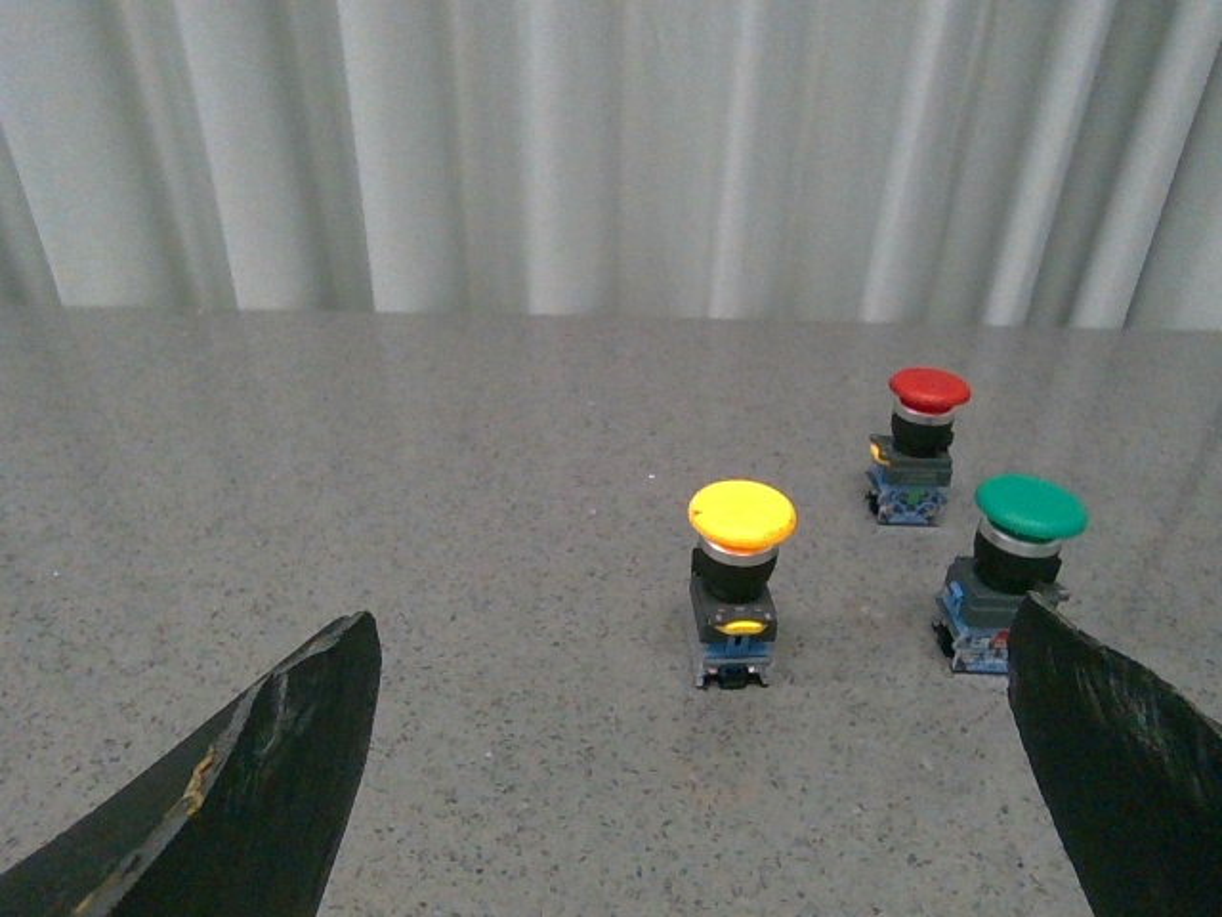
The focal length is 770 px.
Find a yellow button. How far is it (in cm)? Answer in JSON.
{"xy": [745, 516], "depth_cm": 27.0}
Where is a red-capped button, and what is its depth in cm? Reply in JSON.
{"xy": [927, 390], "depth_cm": 36.2}
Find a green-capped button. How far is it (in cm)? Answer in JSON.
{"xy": [1028, 507], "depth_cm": 28.4}
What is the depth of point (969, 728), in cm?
28.2
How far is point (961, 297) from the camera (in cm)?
69.4
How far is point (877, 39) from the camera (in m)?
0.596
